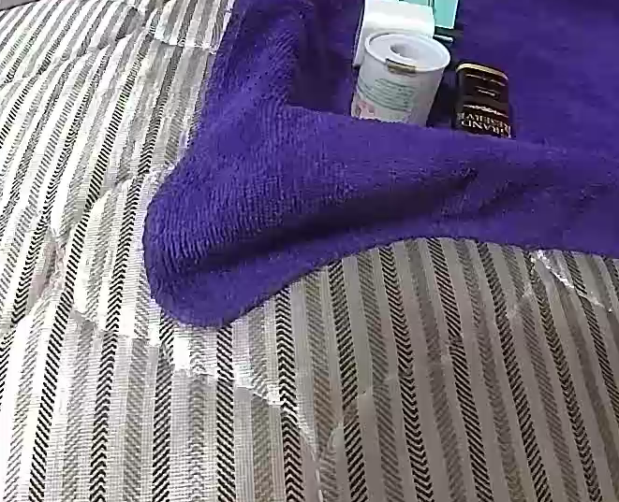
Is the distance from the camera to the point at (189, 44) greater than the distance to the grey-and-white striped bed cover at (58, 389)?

Yes

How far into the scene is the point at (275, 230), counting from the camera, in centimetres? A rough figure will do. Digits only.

15

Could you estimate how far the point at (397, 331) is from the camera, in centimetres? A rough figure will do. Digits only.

15

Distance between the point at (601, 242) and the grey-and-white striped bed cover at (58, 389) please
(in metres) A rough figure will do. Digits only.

0.17

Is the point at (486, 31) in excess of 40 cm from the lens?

No

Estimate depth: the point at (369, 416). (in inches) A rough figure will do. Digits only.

5

